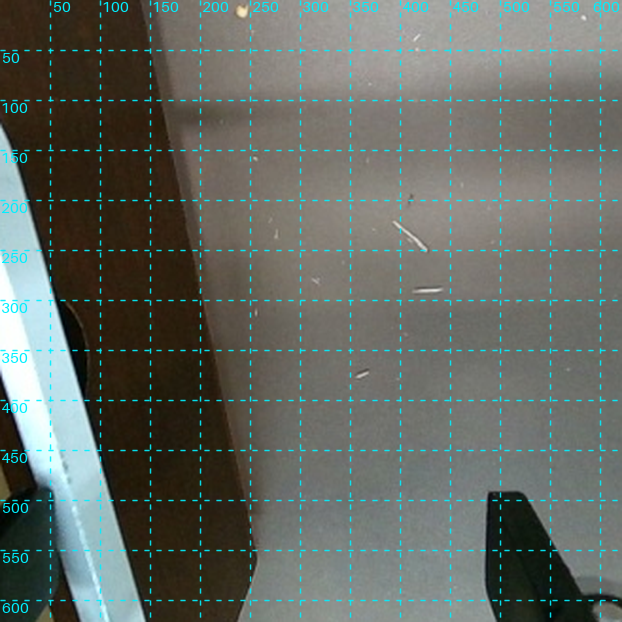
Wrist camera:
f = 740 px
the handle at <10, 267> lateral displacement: Left 4.4 cm
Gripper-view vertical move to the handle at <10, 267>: Up
